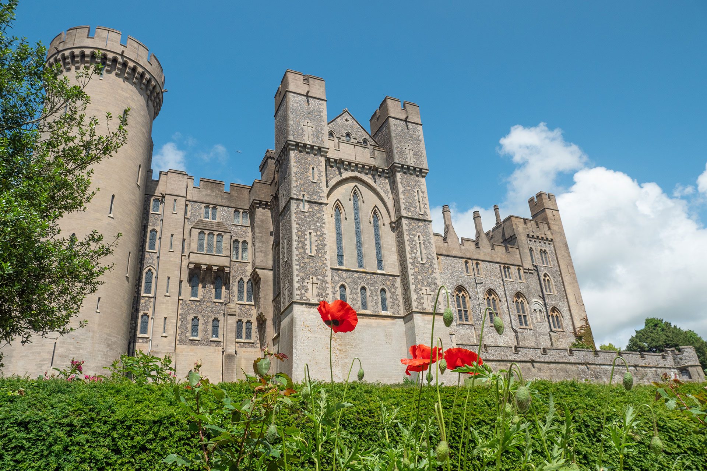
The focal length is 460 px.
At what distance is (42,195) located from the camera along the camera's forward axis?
10.2 meters

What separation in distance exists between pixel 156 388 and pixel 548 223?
1392 inches

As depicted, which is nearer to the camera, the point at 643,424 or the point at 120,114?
the point at 643,424

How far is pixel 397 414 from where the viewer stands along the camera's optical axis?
8.67 m

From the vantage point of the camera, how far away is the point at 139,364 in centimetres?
1298

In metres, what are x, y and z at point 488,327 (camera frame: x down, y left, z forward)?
(6.16, -9.02, 30.64)

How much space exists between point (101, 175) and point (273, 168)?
11311mm

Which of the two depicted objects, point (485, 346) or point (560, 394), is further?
point (485, 346)

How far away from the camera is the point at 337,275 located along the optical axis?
890 inches

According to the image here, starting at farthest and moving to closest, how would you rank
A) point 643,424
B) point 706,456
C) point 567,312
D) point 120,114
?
point 567,312 > point 120,114 > point 643,424 > point 706,456

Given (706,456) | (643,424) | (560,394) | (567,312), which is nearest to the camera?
(706,456)

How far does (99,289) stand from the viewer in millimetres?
19484

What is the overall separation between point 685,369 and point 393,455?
35.0m

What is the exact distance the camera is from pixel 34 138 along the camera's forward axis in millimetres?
11062

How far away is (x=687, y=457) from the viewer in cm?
859

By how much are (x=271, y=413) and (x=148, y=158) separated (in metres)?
27.6

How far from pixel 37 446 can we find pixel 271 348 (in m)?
17.0

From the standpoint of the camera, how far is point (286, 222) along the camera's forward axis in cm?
2316

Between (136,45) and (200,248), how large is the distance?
11404mm

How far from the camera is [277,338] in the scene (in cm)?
2312

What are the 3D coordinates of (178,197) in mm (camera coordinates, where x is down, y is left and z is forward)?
(-2211, 10158, 26609)

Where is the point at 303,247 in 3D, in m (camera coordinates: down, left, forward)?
(0.59, 2.38, 21.89)

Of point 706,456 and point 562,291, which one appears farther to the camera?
point 562,291
